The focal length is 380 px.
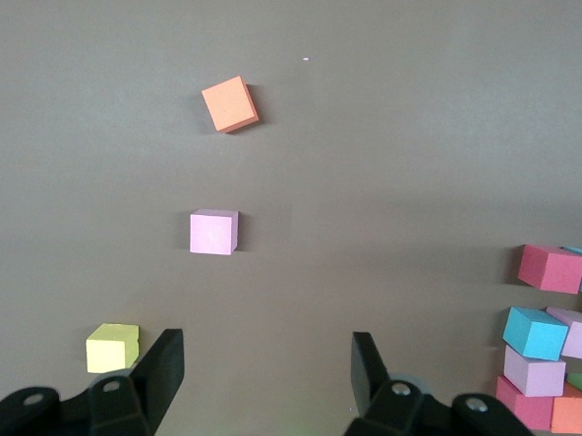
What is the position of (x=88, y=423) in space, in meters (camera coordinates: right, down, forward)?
(-0.055, 0.056, 0.103)

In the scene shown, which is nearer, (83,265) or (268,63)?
(268,63)

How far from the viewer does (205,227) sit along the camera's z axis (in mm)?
578

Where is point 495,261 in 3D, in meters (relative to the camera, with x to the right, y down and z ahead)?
(0.348, 0.074, 0.644)

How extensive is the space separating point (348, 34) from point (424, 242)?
35.5 cm

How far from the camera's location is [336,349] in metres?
0.674

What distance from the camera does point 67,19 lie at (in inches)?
22.91

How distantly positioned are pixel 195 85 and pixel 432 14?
382 mm

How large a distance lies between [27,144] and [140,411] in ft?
2.198

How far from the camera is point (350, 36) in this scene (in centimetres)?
58.3

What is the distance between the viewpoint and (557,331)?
0.602 meters

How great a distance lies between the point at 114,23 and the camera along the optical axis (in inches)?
22.93

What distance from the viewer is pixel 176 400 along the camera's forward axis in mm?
695

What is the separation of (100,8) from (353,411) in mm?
799

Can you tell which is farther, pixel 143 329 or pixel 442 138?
pixel 143 329

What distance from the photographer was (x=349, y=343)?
2.203ft

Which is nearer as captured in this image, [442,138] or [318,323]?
[442,138]

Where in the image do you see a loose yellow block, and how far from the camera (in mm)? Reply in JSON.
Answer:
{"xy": [112, 347], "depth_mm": 621}
